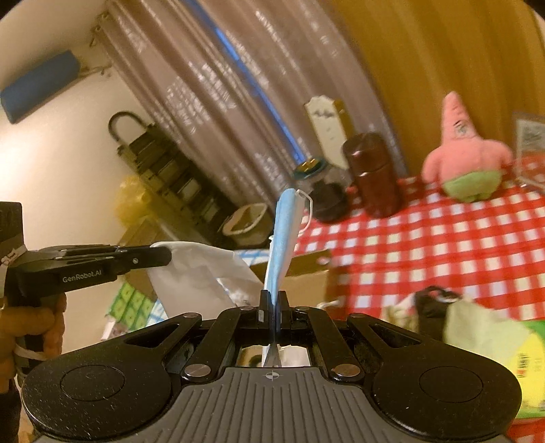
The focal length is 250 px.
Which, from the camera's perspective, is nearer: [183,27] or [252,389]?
[252,389]

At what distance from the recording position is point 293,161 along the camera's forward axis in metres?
1.752

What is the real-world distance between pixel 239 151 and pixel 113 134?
3.737ft

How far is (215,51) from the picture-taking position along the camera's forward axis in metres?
1.283

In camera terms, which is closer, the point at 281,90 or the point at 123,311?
the point at 123,311

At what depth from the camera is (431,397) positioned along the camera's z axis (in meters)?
0.041

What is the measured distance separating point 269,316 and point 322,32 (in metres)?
1.486

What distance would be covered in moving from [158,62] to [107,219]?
1276mm

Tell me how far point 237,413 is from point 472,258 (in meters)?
0.513

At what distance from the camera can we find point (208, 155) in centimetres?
207.9

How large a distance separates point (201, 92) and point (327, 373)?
1957 mm

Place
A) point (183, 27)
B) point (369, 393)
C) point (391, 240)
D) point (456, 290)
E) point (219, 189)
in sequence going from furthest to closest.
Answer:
point (219, 189) → point (183, 27) → point (391, 240) → point (456, 290) → point (369, 393)

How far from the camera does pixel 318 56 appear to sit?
1179mm

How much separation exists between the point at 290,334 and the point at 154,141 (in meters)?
2.392

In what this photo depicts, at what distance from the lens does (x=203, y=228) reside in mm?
2217

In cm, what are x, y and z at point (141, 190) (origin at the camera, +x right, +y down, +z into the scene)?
(-100.7, -35.3, 176.0)

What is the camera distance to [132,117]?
1904mm

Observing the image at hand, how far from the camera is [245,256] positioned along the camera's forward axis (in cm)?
132.0

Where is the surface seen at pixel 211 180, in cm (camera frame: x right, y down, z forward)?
(-56.8, -52.9, 232.1)

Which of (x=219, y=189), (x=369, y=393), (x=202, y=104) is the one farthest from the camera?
(x=219, y=189)

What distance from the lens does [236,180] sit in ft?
7.191

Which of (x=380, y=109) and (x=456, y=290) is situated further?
(x=380, y=109)

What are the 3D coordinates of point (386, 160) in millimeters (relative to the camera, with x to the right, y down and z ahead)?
(258, -170, 517)
